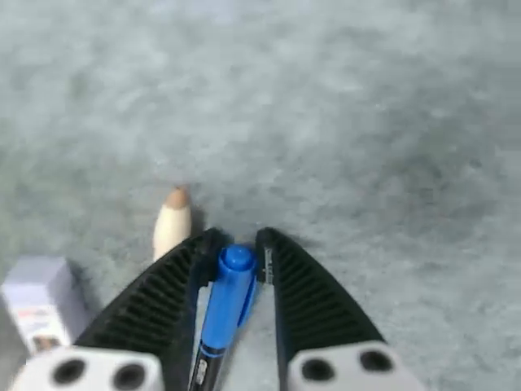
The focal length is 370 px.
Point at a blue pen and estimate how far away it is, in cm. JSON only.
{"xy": [224, 305], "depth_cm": 12.0}
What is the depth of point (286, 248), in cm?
11.2
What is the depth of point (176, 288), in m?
0.10
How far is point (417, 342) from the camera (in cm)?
14.0
